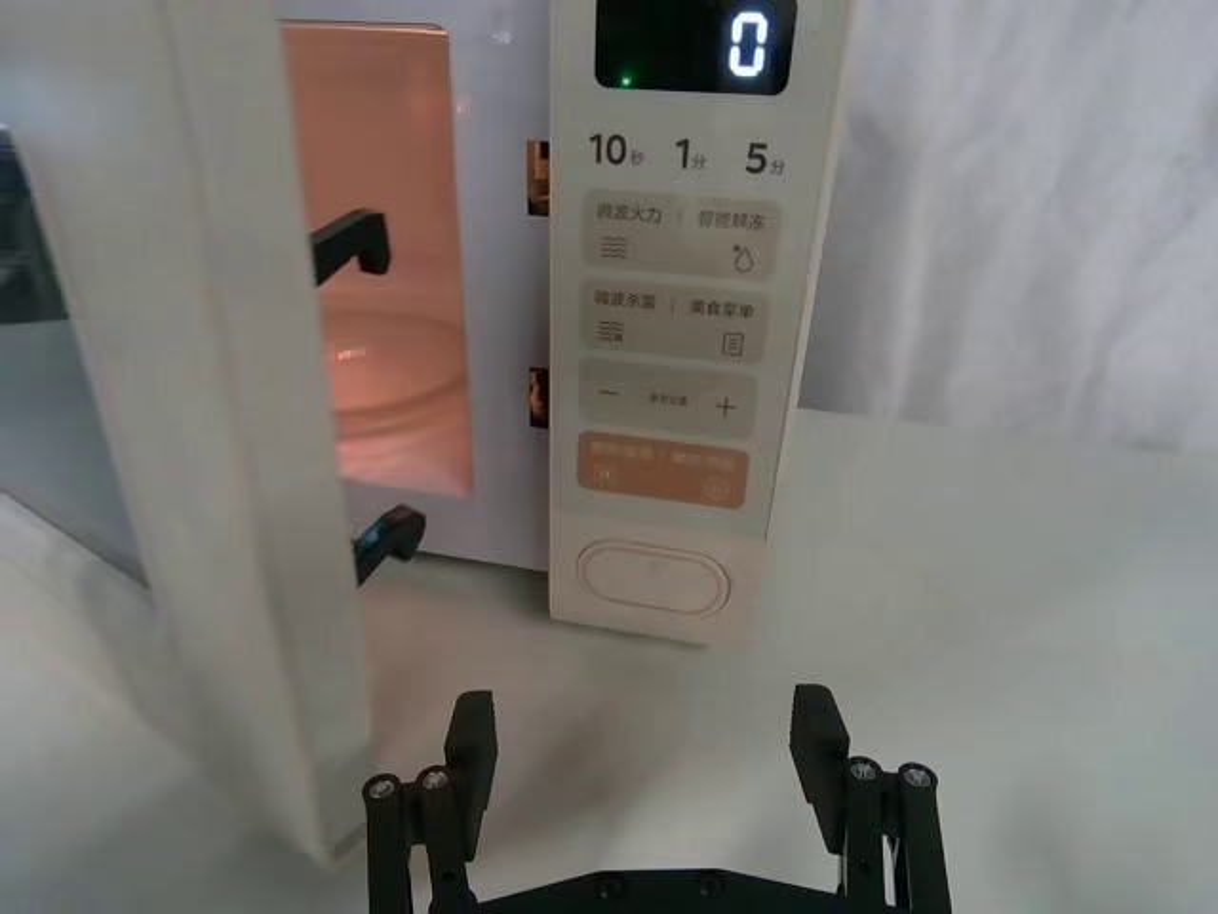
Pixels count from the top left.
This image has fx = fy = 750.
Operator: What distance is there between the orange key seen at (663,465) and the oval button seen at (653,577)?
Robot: around 4.8 cm
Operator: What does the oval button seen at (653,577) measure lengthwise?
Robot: around 5.7 cm
